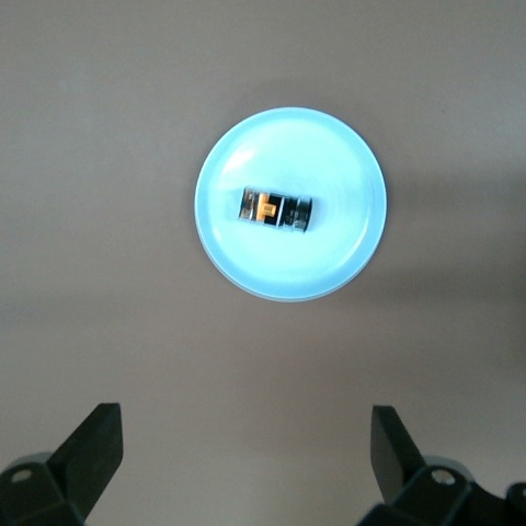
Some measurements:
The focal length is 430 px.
Query: Distance and direction, both horizontal and vertical, from the gripper's aim to the light blue plate at column 285, row 150 (cm)? Format: JSON Use signs: + is right and up.
Result: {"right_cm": 2.2, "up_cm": 15.3}
Query: How far in front of the tool tip does the light blue plate at column 285, row 150 sit along the approach axis, ignoring sideways offset (cm)? Format: JSON
Result: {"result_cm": 26.1}
